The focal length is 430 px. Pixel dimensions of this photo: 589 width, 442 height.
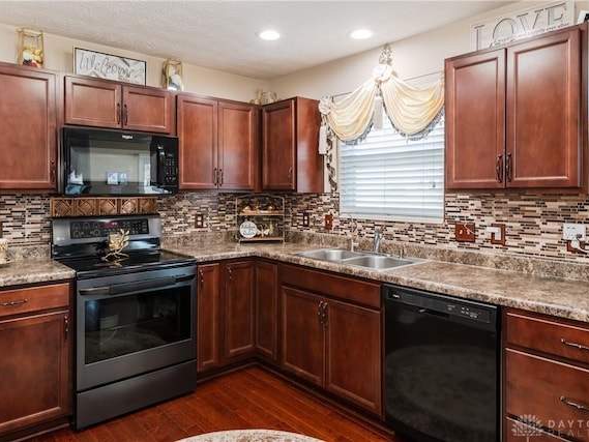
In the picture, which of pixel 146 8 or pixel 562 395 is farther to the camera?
pixel 146 8

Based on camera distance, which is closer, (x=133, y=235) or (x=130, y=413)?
(x=130, y=413)

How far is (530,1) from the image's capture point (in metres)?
2.42

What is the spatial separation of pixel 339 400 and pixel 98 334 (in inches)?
61.2

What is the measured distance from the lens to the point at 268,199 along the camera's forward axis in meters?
4.20

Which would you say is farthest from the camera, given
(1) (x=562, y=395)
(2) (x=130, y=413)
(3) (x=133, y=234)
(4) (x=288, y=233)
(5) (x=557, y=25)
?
(4) (x=288, y=233)

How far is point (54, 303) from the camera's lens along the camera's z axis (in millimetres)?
2476

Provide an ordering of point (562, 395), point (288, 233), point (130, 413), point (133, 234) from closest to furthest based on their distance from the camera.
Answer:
point (562, 395)
point (130, 413)
point (133, 234)
point (288, 233)

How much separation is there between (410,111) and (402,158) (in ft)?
1.18

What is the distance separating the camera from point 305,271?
296 centimetres

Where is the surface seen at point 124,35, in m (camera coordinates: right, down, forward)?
(-1.18, -1.29, 3.03)

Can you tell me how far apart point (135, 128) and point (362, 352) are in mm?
2163

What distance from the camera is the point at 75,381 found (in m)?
2.56

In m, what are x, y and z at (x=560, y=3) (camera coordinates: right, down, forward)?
(1.41, -1.15, 2.30)

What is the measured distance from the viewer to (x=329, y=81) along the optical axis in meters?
3.65

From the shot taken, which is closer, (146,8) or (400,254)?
(146,8)

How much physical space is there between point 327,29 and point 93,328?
2.41 m

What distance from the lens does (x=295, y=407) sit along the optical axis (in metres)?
2.83

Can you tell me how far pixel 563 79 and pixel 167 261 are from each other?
247cm

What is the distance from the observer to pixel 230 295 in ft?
10.8

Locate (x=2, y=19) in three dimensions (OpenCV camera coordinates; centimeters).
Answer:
(-185, -128, 276)

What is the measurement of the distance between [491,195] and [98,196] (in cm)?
249

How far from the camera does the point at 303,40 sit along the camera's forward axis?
3.11 m
